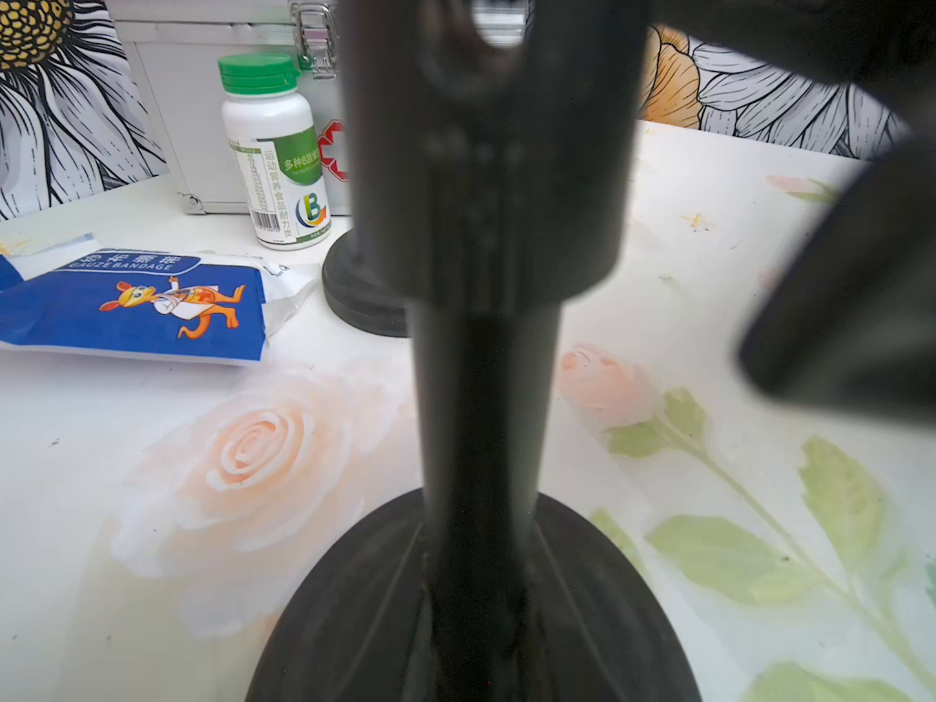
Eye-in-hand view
If the bottle were picked up and set down at the packet, which way would it have moved across the image: left or right?
Answer:
left
For reaching the green cap near 251,73, does the packet go up or down in the picture?
Answer:
up
The packet is fixed in place; which horizontal direction should the green cap near 251,73 be shifted to reach it?
Answer:
left
Does the packet need to move down or up in the image so that it reaches the bottle?
Answer:
up
Is the bottle broader than 11 centimetres?
Answer:
no
